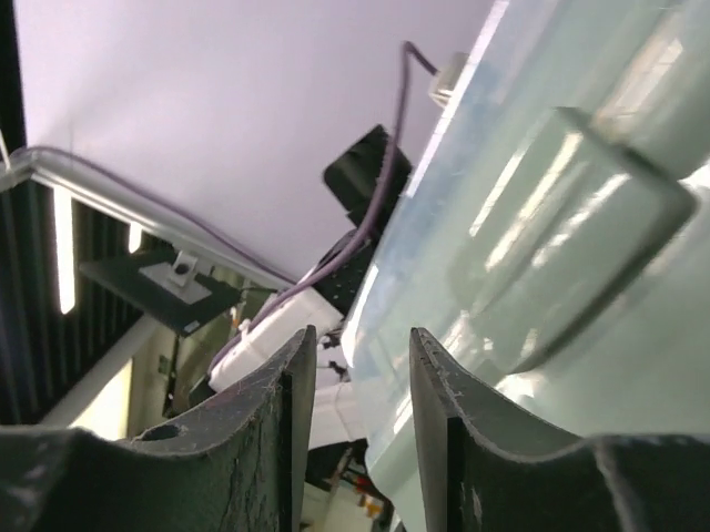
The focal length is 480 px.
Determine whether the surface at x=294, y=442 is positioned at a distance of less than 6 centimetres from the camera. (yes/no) no
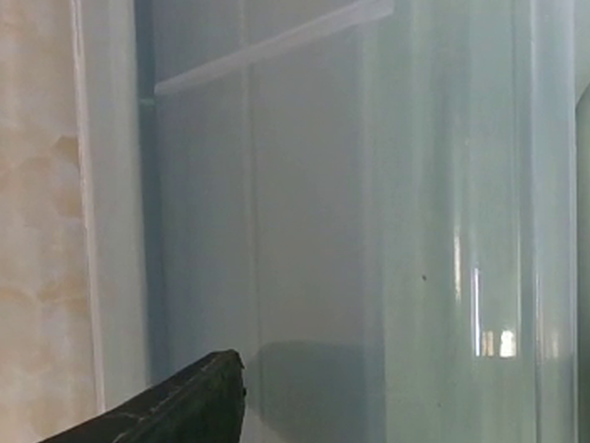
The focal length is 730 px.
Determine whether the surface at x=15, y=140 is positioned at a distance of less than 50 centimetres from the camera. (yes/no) yes
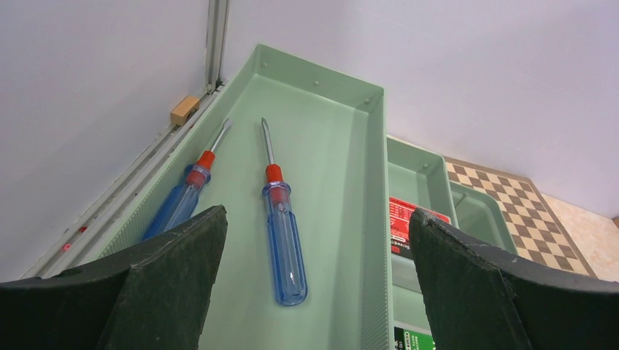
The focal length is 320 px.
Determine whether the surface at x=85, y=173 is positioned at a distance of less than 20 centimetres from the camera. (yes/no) no
